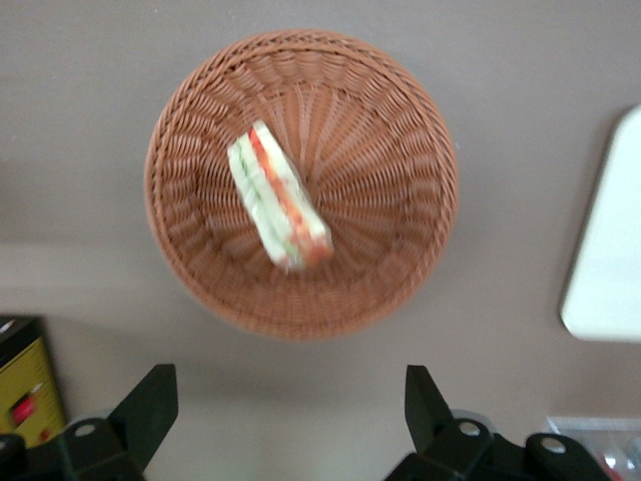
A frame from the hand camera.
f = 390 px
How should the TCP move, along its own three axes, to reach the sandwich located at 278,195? 0.9 inches left, 2.6 inches up and 6.8 inches forward.
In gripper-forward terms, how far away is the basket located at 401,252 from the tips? 10.1 inches.
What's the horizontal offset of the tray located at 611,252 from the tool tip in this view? 13.5 inches right.
